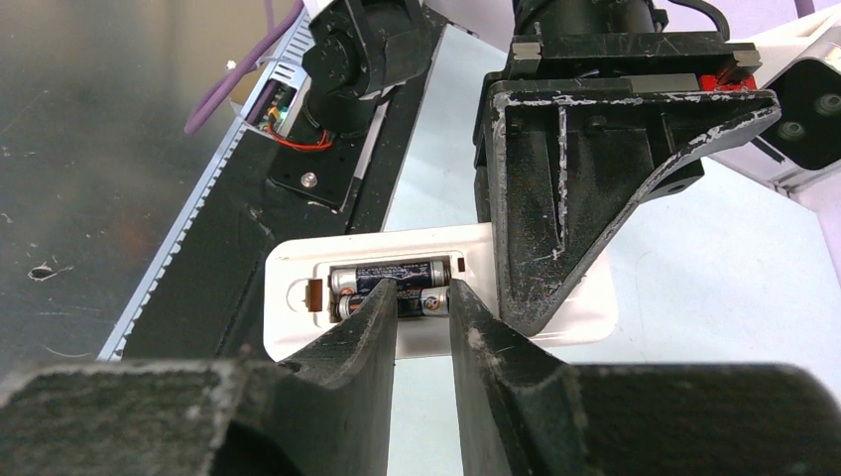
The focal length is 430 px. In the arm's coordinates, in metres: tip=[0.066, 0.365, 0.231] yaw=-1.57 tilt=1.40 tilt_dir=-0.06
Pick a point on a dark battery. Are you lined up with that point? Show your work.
Dark battery: pixel (419, 275)
Spot straight below the gripper: (415, 295)
Offset right in the picture ≈ 0.001 m
Offset up in the picture ≈ 0.008 m
Picture right, in the arm's axes = (cos(yaw), sin(yaw)) = (cos(-1.57), sin(-1.57)) = (0.001, -1.000)
Picture up, in the arm's axes = (-sin(yaw), cos(yaw)) = (1.000, 0.001)
Move = offset right · picture right + offset up · picture up = 0.001 · (0.001, -1.000) + 0.008 · (1.000, 0.001) = (0.008, -0.001) m
New position = tip + move = (0.066, 0.365) + (0.008, -0.001) = (0.074, 0.364) m
Length of the move = √(0.008² + (-0.001)²) = 0.008 m
Lined up (within 0.02 m)? 0.008 < 0.02, so yes
